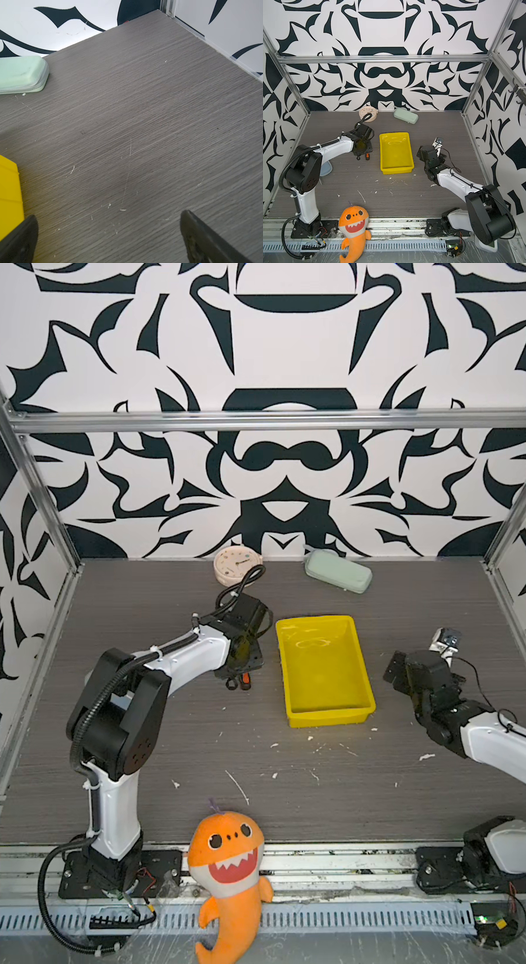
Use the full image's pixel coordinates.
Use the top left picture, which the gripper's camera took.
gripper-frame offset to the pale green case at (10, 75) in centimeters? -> left by 19.5, up by 4.9, forward by 24.7
